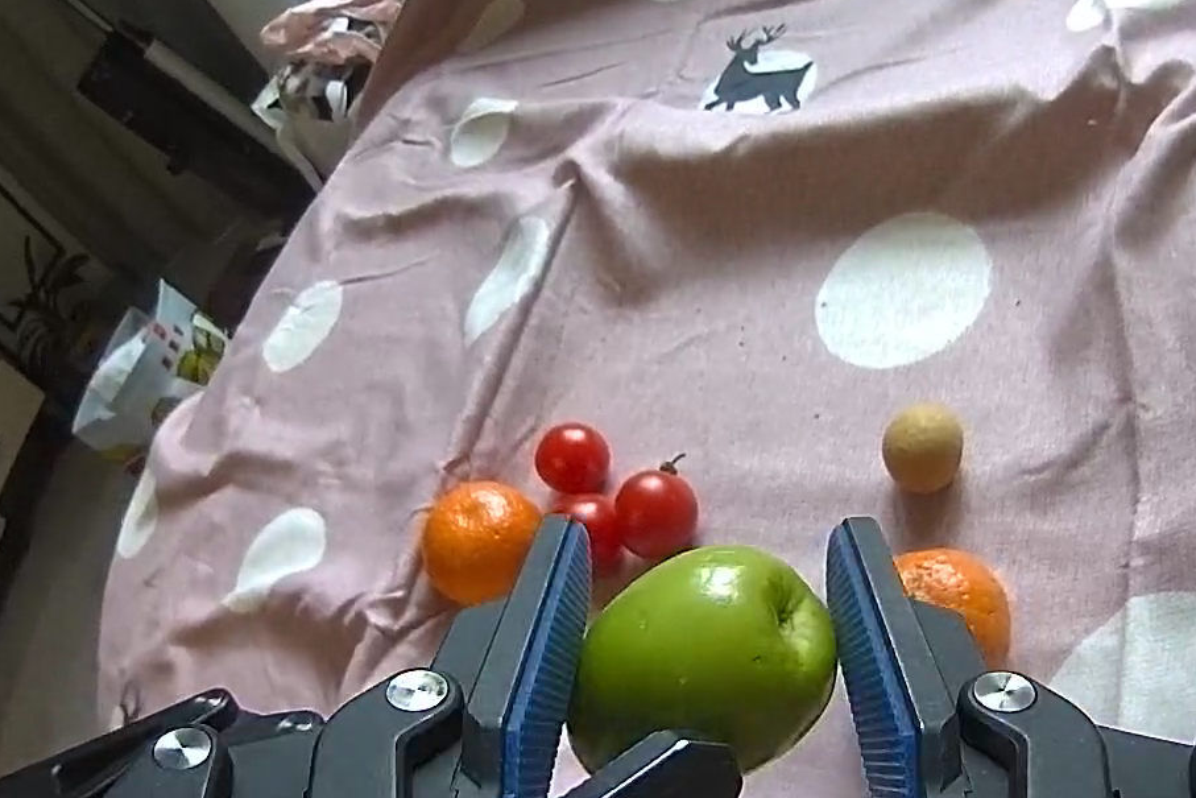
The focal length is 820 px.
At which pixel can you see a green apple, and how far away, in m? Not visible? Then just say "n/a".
(706, 653), 0.10 m

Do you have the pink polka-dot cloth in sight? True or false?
true

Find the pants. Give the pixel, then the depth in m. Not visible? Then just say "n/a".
n/a

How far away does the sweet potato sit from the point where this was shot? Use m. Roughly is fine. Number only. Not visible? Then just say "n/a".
n/a

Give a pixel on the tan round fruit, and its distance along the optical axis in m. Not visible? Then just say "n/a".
(923, 443), 0.23 m

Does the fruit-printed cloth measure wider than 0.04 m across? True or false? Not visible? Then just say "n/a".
n/a

